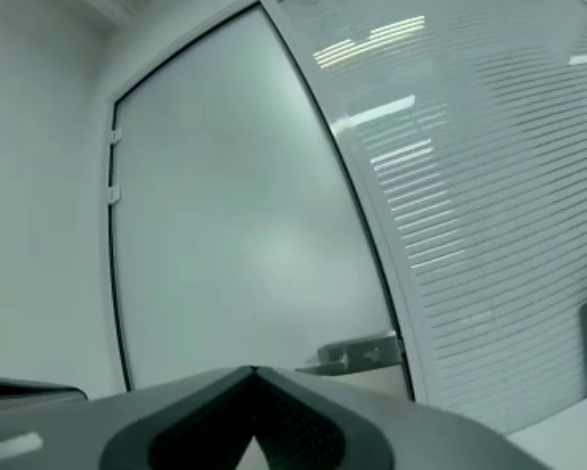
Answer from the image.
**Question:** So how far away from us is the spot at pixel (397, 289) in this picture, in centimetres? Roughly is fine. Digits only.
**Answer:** 47

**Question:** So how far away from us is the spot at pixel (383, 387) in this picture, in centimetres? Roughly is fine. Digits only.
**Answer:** 45

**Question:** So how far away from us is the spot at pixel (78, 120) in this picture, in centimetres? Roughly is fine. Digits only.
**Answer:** 95

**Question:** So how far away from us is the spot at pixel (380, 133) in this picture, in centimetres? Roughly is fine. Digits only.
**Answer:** 55

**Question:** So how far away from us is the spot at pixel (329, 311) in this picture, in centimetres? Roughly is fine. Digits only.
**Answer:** 52

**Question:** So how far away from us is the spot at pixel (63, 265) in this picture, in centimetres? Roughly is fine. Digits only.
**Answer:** 70

